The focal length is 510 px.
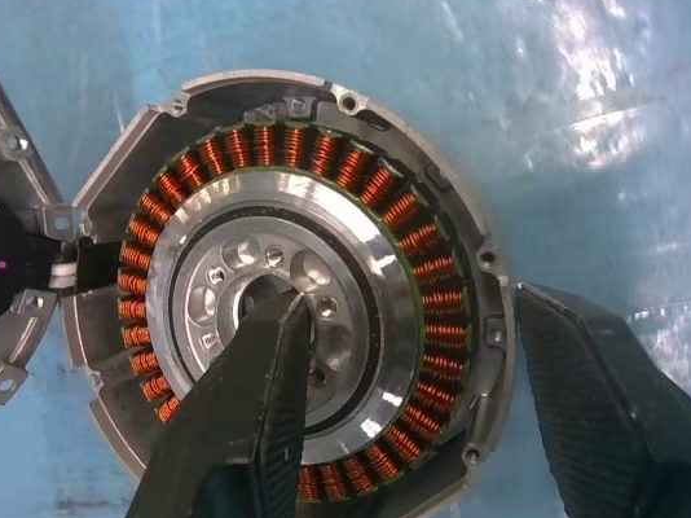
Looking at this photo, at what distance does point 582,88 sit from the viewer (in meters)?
0.10

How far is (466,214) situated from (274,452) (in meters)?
0.06

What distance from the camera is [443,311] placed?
4.03 inches

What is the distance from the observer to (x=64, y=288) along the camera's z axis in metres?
0.10

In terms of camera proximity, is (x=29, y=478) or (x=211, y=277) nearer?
(x=211, y=277)

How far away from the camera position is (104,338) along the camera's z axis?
0.12m

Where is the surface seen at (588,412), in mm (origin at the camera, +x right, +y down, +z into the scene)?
(35, 22, 72)

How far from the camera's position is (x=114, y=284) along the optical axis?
0.407 feet

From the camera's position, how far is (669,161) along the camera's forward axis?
0.326ft

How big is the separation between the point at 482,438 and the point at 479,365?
0.045 feet

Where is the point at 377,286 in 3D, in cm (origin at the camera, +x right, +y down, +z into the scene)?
(0.6, 0.6, 10.3)

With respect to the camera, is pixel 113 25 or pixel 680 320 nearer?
pixel 680 320

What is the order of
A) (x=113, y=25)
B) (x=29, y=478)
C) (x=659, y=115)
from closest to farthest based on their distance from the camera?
(x=659, y=115) → (x=113, y=25) → (x=29, y=478)

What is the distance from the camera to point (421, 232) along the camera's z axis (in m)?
0.10

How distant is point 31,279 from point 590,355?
100 mm

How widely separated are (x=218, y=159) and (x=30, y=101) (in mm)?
87

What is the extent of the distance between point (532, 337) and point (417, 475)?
3.7 cm

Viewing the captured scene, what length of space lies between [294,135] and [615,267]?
0.07m

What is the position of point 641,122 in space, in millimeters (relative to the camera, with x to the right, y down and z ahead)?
(59, -27, 100)

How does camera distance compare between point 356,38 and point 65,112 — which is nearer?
point 356,38

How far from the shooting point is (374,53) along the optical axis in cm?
11.6

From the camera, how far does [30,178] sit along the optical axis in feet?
0.32

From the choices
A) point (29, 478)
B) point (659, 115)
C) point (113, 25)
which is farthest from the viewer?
point (29, 478)
